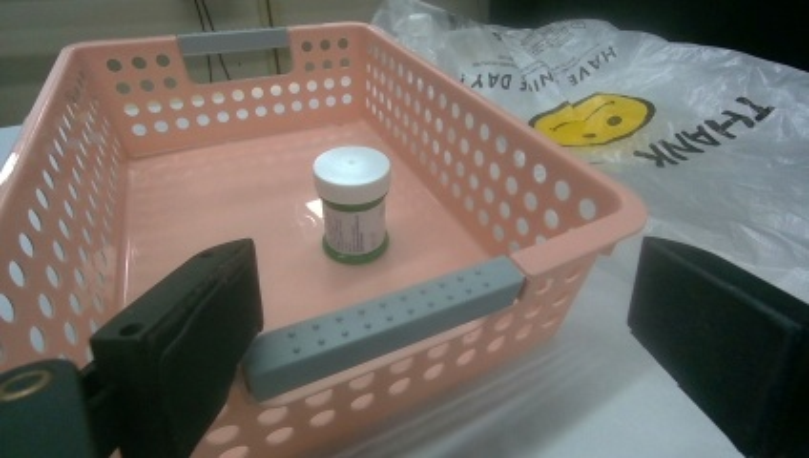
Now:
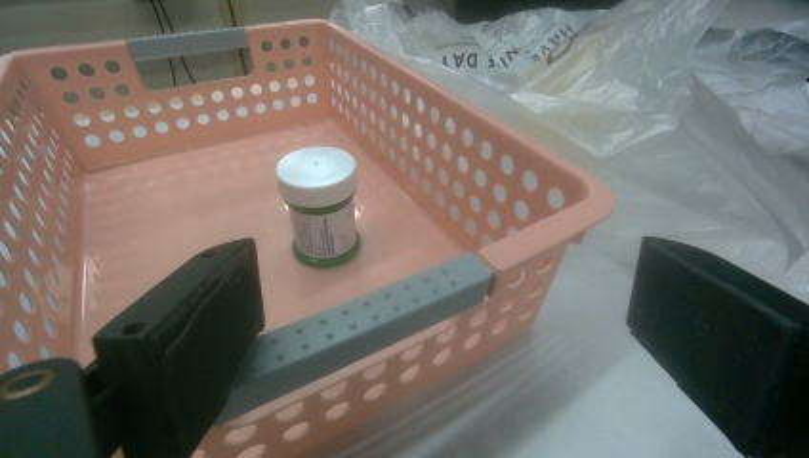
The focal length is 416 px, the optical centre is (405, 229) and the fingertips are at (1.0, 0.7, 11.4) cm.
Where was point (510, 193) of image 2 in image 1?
[541, 202]
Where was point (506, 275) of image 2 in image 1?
[536, 281]
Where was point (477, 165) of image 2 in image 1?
[509, 172]
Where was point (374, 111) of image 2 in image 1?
[408, 114]
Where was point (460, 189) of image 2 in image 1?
[490, 195]
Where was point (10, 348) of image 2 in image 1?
[65, 319]
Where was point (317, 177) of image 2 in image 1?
[351, 176]
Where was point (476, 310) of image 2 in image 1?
[503, 313]
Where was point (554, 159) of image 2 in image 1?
[588, 170]
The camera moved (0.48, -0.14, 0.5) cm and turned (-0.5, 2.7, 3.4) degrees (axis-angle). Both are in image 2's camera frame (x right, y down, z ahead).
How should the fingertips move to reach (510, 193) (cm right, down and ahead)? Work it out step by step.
Same point in image 1: (541, 202)
Lens distortion: small
Without the rotation = (541, 202) rotated by (0.5, -2.7, -3.4) degrees = (518, 191)
Parallax in x = 518 - 510 = 8 px, too small to triangulate
Depth by eye ~ 19.3 cm
Right of the camera = (x - centre x) * depth / focal length = (510 - 405) * 19.3 / 416 = 4.9 cm
Down from the camera = (y - centre y) * depth / focal length = (193 - 229) * 19.3 / 416 = -1.7 cm
From the fingertips = (right, down, depth) - fingertips = (4.9, -1.7, 19.3) - (1.0, 0.7, 11.4) = (3.9, -2.4, 7.9) cm
Between the fingers? no
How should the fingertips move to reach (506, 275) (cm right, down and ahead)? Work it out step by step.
Same point in image 1: (536, 281)
Lens distortion: small
Without the rotation = (536, 281) rotated by (0.5, -2.7, -3.4) degrees = (517, 269)
Parallax in x = 517 - 506 = 11 px
Pixels from centre = 517 - 405 = 112 px
Depth = (focal length * move right - pixels from centre * move ahead) / parallax = (416 * 0.48 - 112 * 0.5) / 11 = (199.68 - 56) / 11 = 143.68 / 11 = 13.1 cm
Right of the camera = (x - centre x) * depth / focal length = (506 - 405) * 13.1 / 416 = 3.2 cm
Down from the camera = (y - centre y) * depth / focal length = (275 - 229) * 13.1 / 416 = 1.4 cm
From the fingertips = (right, down, depth) - fingertips = (3.2, 1.4, 13.1) - (1.0, 0.7, 11.4) = (2.2, 0.7, 1.7) cm
Between the fingers? maybe
